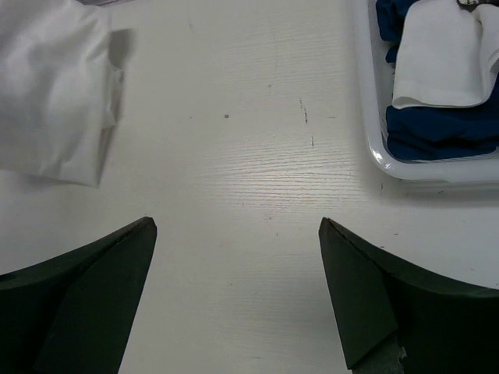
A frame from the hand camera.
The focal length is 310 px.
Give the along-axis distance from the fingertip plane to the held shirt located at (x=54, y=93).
31 cm

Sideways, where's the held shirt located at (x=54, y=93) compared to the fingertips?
left: 28 cm

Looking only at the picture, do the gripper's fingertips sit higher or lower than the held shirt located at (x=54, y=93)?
lower

